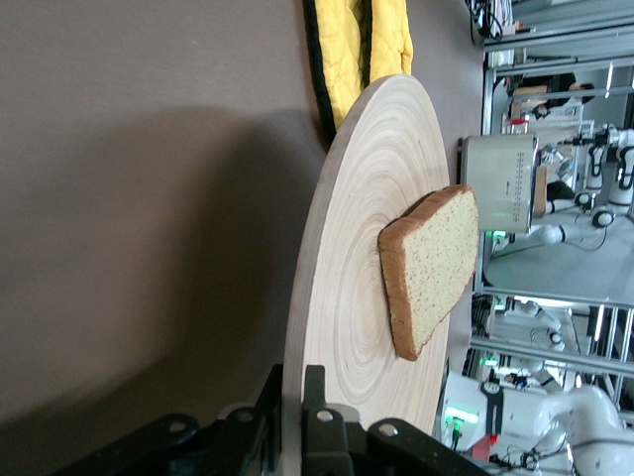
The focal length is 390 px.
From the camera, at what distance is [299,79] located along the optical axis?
0.895ft

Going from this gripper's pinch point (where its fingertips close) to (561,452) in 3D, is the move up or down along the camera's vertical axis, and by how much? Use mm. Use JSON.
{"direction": "down", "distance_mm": 418}

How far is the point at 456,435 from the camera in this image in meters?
0.950

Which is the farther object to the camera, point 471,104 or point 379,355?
point 471,104

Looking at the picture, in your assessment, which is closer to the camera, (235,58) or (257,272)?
(235,58)

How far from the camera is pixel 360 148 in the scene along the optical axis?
198mm

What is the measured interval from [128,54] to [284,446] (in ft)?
0.528

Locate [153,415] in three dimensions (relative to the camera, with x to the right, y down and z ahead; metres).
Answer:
(-0.077, 0.080, 0.176)

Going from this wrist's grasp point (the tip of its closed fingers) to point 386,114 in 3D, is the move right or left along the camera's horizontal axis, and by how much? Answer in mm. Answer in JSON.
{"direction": "right", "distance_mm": 48}

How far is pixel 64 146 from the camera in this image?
135 mm

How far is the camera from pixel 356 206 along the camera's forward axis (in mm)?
217

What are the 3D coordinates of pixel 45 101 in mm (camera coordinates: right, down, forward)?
(-93, -47, 128)

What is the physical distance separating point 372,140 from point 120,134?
12.4cm

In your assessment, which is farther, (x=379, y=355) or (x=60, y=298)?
(x=379, y=355)

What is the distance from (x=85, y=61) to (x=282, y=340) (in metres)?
0.201

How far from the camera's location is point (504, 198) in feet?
3.074

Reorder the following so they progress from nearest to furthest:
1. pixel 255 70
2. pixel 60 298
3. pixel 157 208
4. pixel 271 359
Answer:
pixel 60 298 → pixel 157 208 → pixel 255 70 → pixel 271 359

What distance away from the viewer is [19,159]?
0.123 metres

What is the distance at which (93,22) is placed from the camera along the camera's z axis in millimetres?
141

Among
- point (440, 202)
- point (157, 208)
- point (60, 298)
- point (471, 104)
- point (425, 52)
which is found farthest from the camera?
point (471, 104)

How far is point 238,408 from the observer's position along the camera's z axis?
12.3 centimetres

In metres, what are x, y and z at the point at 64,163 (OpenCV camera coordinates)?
(-0.091, -0.028, 0.135)

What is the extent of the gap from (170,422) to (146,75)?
13.7cm

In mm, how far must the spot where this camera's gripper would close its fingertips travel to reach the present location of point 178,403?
68

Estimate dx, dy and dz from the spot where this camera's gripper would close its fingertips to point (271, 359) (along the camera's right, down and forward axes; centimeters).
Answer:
(-2.3, 1.8, 10.0)

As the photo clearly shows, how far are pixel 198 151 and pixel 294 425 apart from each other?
0.135 m

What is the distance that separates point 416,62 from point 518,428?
2.788 ft
